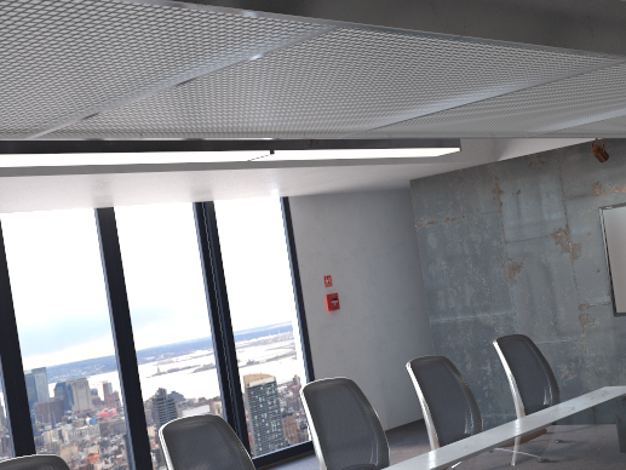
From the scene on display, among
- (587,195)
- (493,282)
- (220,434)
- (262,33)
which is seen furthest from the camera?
(493,282)

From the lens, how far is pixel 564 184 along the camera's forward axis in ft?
32.1

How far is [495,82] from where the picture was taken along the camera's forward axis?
4.02 metres

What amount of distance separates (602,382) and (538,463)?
5.09 meters

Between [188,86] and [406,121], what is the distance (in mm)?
1713

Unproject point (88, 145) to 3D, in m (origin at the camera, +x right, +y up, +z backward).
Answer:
(-1.09, 0.43, -5.21)

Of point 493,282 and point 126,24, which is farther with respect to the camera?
point 493,282

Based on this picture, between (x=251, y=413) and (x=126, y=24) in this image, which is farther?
(x=251, y=413)

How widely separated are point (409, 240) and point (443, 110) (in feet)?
25.8

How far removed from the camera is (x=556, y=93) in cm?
456

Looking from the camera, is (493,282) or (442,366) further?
(493,282)

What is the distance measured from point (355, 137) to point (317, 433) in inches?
62.3

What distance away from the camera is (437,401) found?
19.9 ft

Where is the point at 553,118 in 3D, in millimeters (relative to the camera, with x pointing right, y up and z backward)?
(1176, 567, -5423)

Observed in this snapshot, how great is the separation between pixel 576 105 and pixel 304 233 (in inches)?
234

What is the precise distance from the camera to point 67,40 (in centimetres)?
241

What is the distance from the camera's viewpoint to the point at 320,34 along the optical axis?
267 cm

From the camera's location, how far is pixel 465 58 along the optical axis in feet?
11.3

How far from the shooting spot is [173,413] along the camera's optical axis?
9321 millimetres

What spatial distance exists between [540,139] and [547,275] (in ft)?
4.01

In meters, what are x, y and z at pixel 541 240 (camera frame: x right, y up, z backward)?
(2.07, -0.06, -9.95)

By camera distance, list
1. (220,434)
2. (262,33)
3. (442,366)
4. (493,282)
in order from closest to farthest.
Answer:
(262,33)
(220,434)
(442,366)
(493,282)

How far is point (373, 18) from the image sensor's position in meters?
2.68
